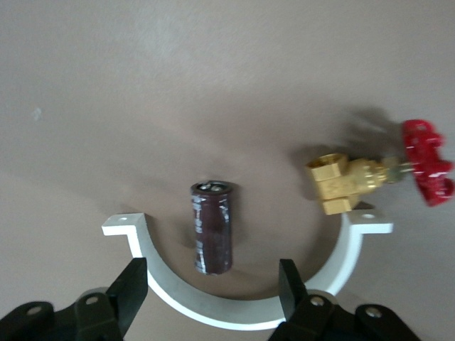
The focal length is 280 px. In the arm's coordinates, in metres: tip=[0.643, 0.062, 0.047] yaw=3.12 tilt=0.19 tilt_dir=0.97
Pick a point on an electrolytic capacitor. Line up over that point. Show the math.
Electrolytic capacitor: at (211, 226)
Spot straight below the gripper: (219, 253)
Offset right in the picture: about -0.004 m
Offset up in the picture: about 0.020 m
Picture right, in the arm's axes = (cos(yaw), sin(yaw)) = (cos(3.12), sin(3.12)) = (-1.000, 0.022)
Picture up, in the arm's axes = (-sin(yaw), cos(yaw)) = (-0.022, -1.000)
Move = offset right * picture right + offset up * picture up = -0.004 * (-1.000, 0.022) + 0.020 * (-0.022, -1.000) = (0.004, -0.020) m
Target = tip + move = (0.643, 0.062) + (0.004, -0.020) = (0.647, 0.042) m
Distance to move = sqrt(0.004^2 + (-0.020)^2) = 0.02040 m
Lined up before moving (within 0.02 m)? 0.02040 >= 0.02, so no
